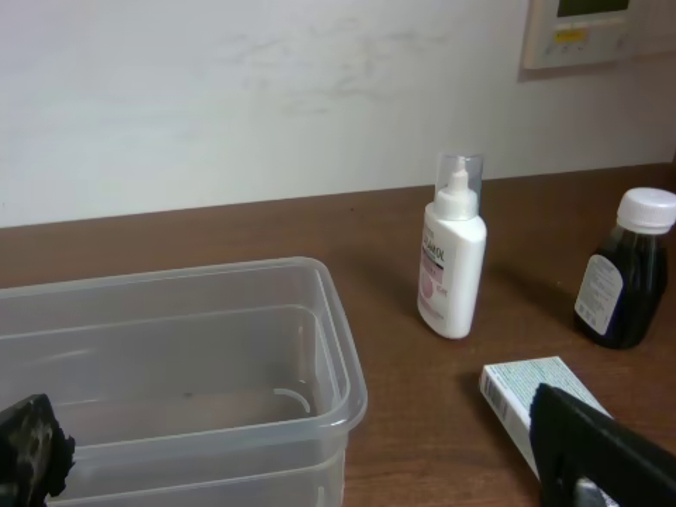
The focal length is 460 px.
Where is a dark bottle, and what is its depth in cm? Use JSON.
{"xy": [626, 275], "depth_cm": 30.6}
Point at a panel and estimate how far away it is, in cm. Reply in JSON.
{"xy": [590, 33], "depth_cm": 53.2}
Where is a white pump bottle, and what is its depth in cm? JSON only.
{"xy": [452, 254], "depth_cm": 31.9}
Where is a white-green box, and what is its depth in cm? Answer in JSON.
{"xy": [514, 382], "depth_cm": 28.0}
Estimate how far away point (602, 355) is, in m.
0.33
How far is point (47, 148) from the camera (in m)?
0.58
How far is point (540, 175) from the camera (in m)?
0.62
